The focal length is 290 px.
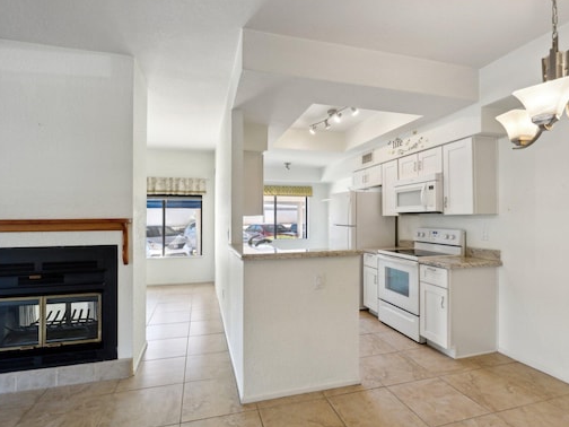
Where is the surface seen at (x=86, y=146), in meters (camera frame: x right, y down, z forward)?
(-1.65, -0.56, 2.45)

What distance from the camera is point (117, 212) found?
249 centimetres

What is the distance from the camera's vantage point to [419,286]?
121 inches

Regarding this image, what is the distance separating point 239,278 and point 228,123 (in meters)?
1.78

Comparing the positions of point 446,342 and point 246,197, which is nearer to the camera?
point 446,342

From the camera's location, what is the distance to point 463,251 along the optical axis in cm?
320

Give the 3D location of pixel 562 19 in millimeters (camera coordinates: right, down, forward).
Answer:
(2009, -1392, 2044)

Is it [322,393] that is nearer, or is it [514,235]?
[322,393]

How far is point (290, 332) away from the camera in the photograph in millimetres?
2207

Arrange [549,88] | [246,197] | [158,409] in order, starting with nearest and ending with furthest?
[549,88] < [158,409] < [246,197]

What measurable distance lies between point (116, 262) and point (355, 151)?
3.84m

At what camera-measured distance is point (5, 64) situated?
2.33 metres

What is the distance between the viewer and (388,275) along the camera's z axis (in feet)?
11.8

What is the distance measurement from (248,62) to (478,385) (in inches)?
123

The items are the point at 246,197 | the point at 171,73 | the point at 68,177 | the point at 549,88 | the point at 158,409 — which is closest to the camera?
the point at 549,88

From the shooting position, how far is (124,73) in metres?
2.54

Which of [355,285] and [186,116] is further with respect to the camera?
[186,116]

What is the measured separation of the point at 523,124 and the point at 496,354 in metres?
2.44

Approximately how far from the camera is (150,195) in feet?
18.8

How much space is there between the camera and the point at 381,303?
12.2ft

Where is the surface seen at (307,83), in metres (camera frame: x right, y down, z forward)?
(0.19, -1.05, 2.34)

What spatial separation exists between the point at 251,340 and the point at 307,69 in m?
2.13

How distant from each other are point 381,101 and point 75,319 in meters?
3.35
